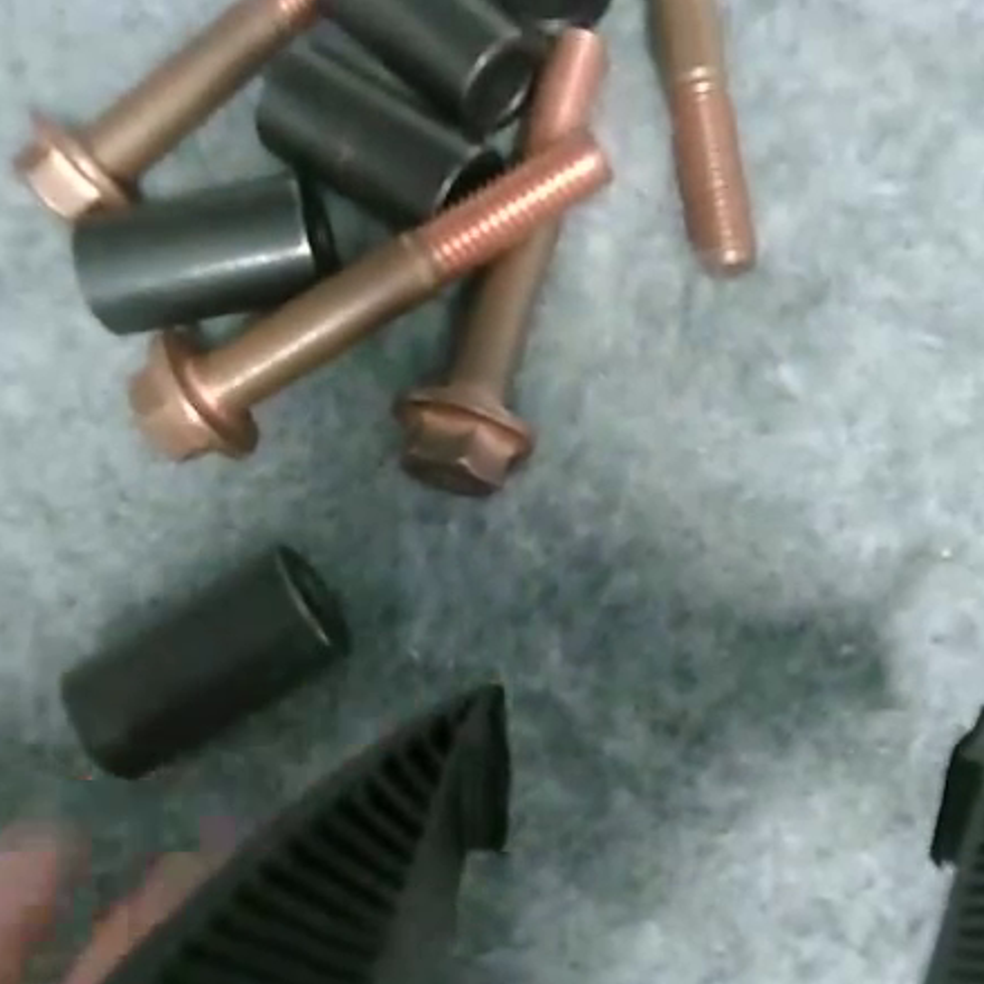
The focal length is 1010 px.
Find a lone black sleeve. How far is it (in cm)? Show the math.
Position in the image: (200, 657)
Edges: (171, 608), (241, 720)
Apparent span = √((241 − 171)² + (720 − 608)²) = 132 px
True span ≈ 1.8 cm
Depth = focal length × true span ÷ apparent span = 1010 × 1.8 ÷ 132 = 13.8 cm
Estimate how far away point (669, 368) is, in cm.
14.7
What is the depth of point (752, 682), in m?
0.138
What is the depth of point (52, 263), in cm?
15.6
